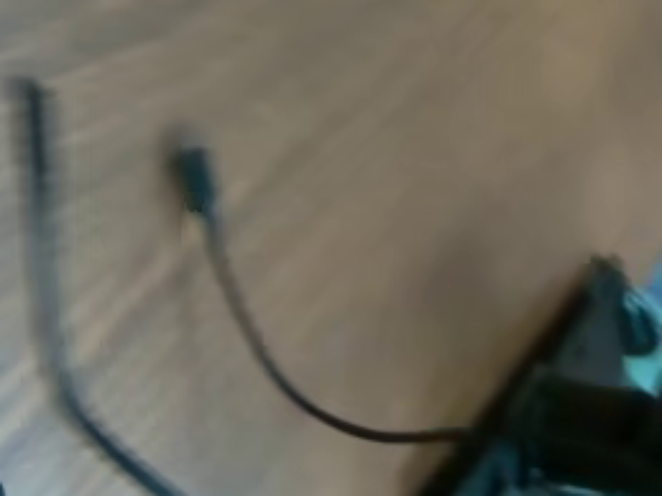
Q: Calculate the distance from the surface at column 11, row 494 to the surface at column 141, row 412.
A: 2.2 inches
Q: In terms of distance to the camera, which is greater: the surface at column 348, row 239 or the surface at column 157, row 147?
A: the surface at column 348, row 239
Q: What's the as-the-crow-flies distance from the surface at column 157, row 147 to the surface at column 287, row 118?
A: 2.8 inches
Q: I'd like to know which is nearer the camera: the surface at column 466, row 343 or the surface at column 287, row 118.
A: the surface at column 287, row 118
